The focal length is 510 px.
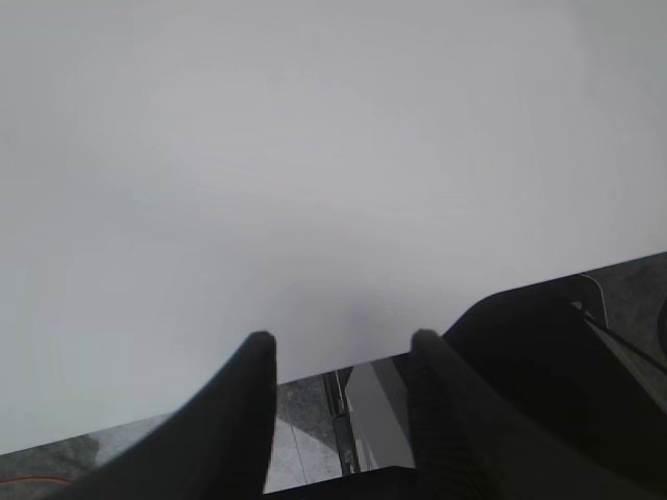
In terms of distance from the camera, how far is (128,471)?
67 mm

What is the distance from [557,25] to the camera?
320 millimetres

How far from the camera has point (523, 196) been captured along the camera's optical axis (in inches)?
12.90

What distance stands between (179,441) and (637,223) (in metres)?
0.342

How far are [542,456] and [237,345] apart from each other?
0.882ft

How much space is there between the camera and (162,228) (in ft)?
1.026

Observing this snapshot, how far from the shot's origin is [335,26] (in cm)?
31.1

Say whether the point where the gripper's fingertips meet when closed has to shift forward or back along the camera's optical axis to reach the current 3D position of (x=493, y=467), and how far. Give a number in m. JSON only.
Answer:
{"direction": "back", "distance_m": 0.053}

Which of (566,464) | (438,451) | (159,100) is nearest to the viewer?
(566,464)

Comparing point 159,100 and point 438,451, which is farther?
point 159,100

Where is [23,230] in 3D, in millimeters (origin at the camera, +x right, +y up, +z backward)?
(-184, 2, -307)

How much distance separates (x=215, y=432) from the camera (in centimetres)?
7.7

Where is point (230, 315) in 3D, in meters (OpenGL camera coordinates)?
(-0.064, -0.051, -0.319)

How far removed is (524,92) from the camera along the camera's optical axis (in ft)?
1.057

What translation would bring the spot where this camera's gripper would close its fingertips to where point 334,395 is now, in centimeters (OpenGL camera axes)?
(-0.3, -29.9, -92.9)

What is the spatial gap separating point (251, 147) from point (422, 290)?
0.140 metres

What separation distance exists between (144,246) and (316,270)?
105 millimetres

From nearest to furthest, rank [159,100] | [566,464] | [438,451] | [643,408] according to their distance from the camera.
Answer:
[566,464] < [438,451] < [159,100] < [643,408]

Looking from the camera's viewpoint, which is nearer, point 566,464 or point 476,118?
point 566,464

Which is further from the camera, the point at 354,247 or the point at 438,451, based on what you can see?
the point at 354,247

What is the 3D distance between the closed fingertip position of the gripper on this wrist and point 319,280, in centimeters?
20.2

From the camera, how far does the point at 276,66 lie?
0.310m

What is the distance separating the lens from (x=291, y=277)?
12.62 inches

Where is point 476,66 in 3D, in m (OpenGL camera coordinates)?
(0.088, 0.103, -0.319)

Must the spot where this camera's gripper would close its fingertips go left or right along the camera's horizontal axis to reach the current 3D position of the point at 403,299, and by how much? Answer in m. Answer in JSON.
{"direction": "right", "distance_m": 0.042}

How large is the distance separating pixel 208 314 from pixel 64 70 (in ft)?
0.547

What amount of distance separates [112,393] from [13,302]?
8.0 centimetres
